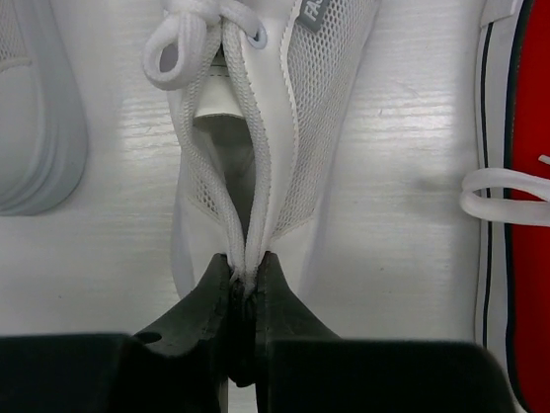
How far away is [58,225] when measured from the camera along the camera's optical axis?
0.654 feet

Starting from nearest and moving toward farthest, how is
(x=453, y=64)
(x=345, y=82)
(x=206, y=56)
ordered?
(x=206, y=56) < (x=345, y=82) < (x=453, y=64)

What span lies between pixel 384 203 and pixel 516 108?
0.217ft

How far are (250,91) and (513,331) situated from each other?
148mm

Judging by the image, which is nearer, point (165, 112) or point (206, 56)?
point (206, 56)

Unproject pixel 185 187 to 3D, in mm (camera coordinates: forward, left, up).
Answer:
(143, 33, 7)

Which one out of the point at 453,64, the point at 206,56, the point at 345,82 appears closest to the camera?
the point at 206,56

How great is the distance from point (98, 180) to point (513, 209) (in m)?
0.189

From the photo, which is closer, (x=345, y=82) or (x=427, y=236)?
(x=345, y=82)

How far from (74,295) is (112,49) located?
0.128 metres

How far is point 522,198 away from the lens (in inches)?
6.06

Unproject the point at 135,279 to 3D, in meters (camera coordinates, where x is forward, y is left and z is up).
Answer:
(0.200, 0.073, -0.038)

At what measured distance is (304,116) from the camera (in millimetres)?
135

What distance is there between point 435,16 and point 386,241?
0.349 feet

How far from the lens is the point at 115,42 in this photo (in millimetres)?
189

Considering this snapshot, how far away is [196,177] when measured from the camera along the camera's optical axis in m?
0.135

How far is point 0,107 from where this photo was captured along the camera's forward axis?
14.4cm

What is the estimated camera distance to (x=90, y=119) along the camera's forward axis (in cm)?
19.3

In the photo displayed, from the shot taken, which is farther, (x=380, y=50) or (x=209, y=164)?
(x=380, y=50)

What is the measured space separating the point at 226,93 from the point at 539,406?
175 millimetres

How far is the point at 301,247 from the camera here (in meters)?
0.152

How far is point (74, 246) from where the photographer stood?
0.200 metres

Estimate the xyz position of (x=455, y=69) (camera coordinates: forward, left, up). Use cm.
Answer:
(18.3, -8.3, 6.3)
